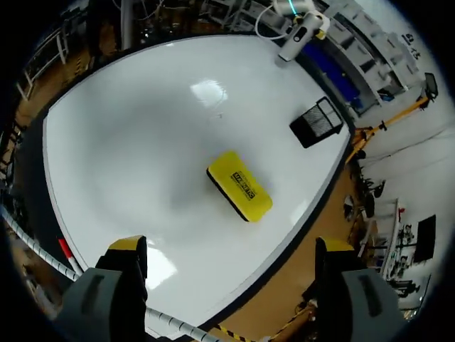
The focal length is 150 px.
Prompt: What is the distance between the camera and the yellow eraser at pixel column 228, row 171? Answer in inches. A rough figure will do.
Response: 9 in.

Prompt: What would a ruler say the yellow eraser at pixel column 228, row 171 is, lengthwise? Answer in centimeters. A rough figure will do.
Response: Somewhere around 11 cm.

